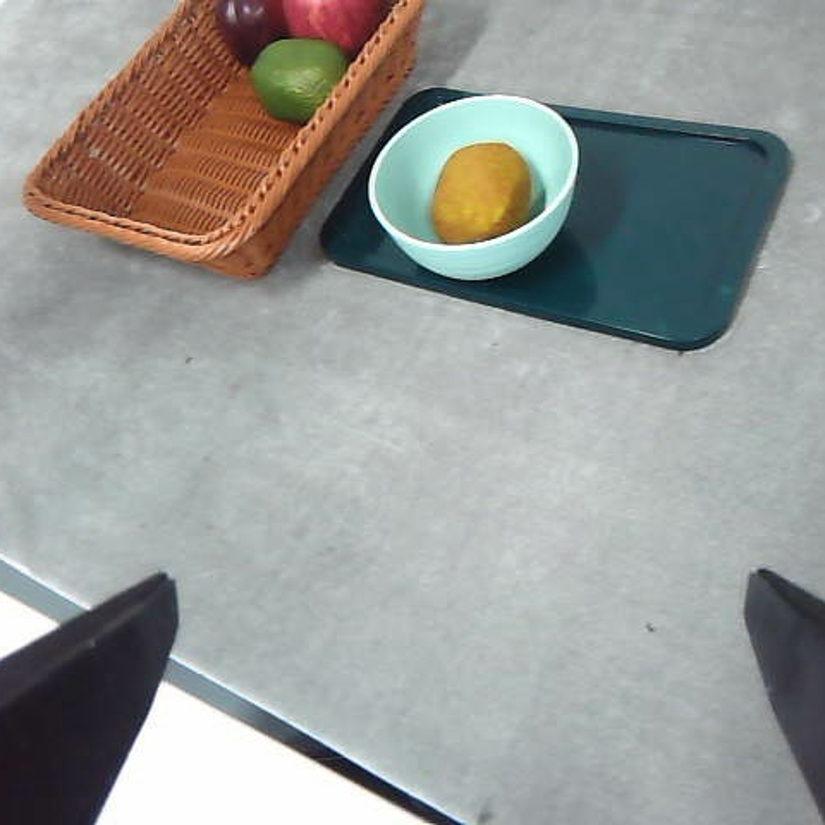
Going by the photo, to move the dark rectangular tray near (671, 207) to where the mint-green ceramic bowl near (415, 207) is, would you go right or left?
left
Taking the dark rectangular tray near (671, 207) as the fixed target, in which direction, right or left, must the small orange-brown fruit travel within the frame?
right
